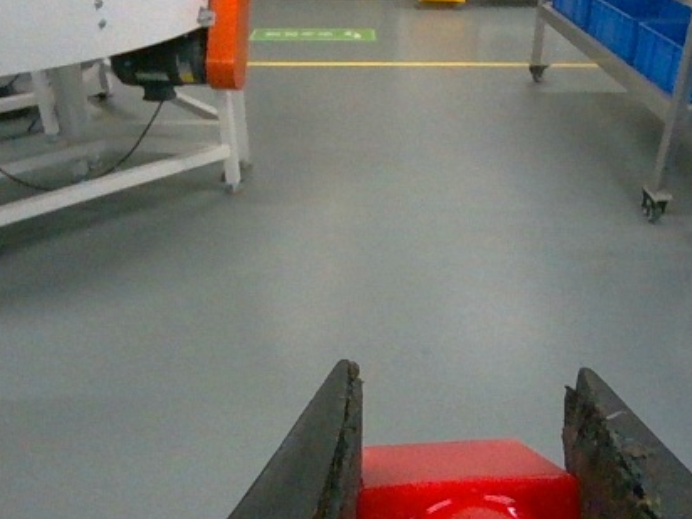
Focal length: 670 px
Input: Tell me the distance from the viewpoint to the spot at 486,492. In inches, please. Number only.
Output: 3.5
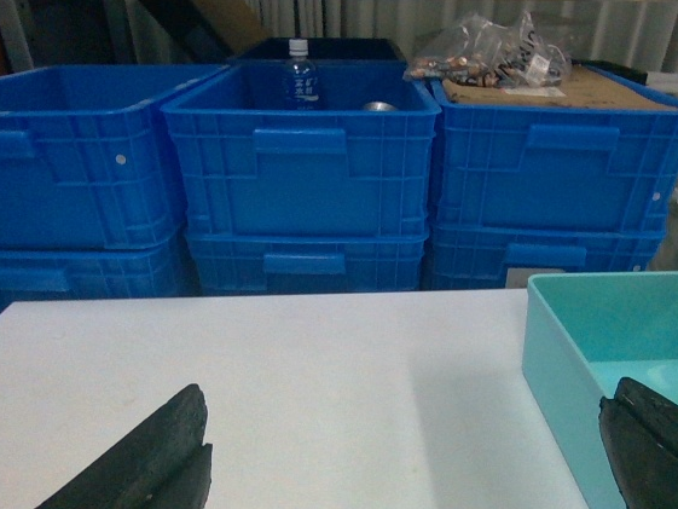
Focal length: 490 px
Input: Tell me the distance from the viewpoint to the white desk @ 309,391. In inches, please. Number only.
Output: 17.8
